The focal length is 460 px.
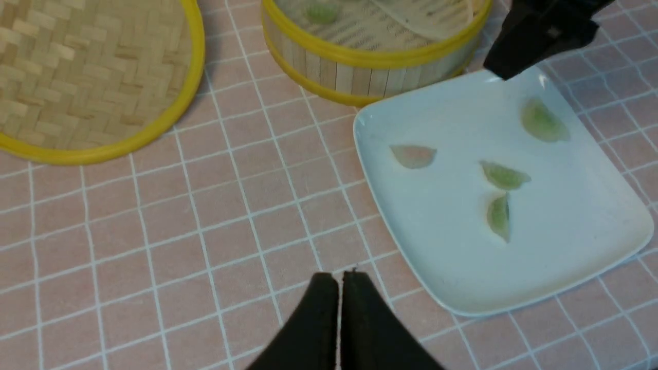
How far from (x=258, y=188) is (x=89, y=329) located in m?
0.190

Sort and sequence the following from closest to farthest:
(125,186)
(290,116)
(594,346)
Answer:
(594,346), (125,186), (290,116)

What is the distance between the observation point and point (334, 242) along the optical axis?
1.439ft

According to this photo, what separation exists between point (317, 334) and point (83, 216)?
0.426 metres

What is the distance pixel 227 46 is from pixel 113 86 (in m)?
0.134

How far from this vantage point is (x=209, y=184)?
1.518 feet

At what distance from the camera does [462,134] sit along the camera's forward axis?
495mm

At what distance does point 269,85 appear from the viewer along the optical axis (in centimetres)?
52.3

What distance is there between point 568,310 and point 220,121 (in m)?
0.386

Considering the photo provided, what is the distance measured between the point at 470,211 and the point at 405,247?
7.8cm

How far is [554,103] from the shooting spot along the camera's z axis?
50.6cm

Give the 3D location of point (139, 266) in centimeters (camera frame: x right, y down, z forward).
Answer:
(-17.4, 6.8, 42.1)

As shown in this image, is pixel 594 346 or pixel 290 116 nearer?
pixel 594 346

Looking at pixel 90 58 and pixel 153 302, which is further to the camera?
pixel 90 58

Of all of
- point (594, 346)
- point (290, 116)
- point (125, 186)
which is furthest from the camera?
point (290, 116)

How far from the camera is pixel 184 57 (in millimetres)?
508

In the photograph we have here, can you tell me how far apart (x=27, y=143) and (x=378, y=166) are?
0.348 meters

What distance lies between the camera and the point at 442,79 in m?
0.513

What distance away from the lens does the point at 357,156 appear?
0.483 m

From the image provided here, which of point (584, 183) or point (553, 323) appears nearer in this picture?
point (553, 323)

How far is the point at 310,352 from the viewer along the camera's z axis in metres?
0.078

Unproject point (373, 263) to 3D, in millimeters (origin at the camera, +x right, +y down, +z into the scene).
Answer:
(39, 68, 429)

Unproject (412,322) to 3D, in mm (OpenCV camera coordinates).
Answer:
(71, 115, 405)
